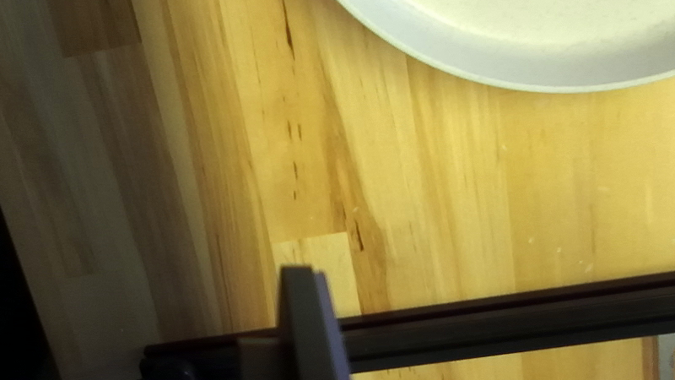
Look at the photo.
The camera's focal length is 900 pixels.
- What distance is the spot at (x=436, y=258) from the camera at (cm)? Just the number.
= 41.7
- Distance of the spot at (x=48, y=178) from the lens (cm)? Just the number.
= 39.9
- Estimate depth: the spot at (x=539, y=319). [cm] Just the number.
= 41.7
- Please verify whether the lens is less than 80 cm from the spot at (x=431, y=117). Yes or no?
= Yes.
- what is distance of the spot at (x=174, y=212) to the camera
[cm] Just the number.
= 40.6
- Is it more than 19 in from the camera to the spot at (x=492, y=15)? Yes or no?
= No.
